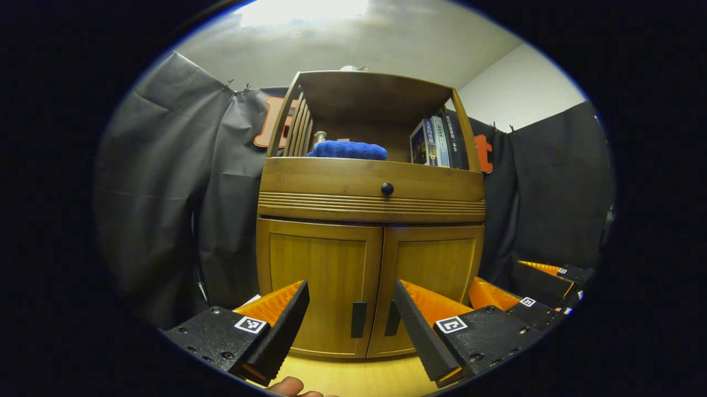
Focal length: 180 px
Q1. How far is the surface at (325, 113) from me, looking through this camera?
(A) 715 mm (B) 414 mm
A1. A

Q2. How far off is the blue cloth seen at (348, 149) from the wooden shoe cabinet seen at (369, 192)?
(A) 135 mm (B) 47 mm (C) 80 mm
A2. A

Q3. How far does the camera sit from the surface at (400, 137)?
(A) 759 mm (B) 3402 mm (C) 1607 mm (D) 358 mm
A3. A

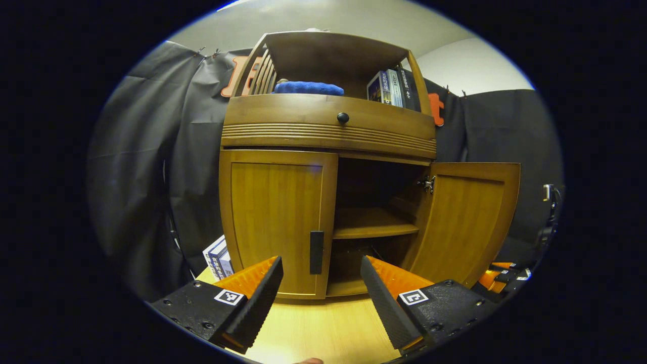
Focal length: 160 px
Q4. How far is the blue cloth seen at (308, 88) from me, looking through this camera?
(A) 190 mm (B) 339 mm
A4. B

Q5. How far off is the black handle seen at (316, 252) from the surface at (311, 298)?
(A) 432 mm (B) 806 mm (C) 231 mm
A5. C

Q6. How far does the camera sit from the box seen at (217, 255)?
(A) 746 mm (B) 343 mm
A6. B

